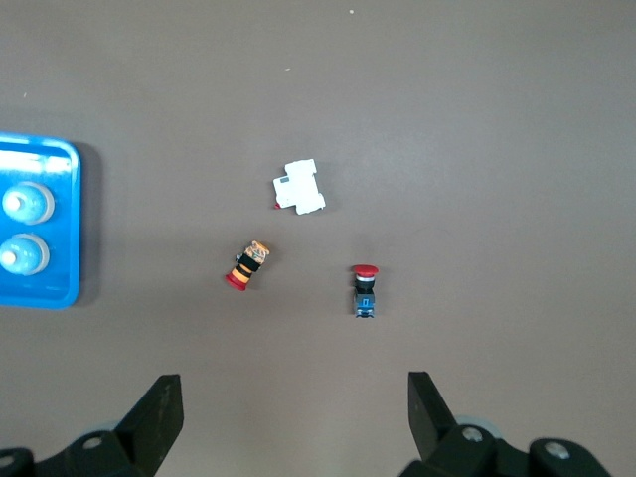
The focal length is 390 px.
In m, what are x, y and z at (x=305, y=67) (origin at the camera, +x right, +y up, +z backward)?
(-0.022, 0.263, -0.582)

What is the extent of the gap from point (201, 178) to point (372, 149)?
10.67 inches

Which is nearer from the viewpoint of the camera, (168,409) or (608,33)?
(168,409)

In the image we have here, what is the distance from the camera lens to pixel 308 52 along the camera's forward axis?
1.900 ft

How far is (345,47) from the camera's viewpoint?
578 millimetres

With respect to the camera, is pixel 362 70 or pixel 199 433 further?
pixel 199 433

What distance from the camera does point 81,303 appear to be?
62.7cm

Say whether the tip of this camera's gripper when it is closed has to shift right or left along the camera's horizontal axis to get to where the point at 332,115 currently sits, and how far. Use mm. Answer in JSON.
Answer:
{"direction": "right", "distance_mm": 30}

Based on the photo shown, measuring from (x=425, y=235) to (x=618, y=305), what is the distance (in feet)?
1.140

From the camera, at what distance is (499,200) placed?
610mm

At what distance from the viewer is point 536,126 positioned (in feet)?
1.951

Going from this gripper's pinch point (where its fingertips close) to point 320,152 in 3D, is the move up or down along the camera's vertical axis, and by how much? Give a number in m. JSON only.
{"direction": "up", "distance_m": 0.196}

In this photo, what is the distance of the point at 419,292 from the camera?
2.062ft

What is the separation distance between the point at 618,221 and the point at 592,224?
0.042m

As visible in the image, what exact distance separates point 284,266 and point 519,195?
39.1 centimetres

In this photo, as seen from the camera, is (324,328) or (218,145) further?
(324,328)

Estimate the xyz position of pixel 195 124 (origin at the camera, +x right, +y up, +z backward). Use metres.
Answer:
(-0.193, 0.178, -0.592)

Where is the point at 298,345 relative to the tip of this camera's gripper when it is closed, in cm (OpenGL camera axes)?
(-2.5, -11.5, -47.6)

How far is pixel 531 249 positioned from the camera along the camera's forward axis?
62.0 centimetres

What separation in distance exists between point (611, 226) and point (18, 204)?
36.15 inches

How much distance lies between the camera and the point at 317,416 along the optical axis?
2.153 feet

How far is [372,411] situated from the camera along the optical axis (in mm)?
656

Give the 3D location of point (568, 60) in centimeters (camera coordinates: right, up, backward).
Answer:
(38.0, 27.5, -58.2)

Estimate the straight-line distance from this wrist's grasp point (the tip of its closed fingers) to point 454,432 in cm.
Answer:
7.5

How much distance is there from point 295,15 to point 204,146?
24.0cm
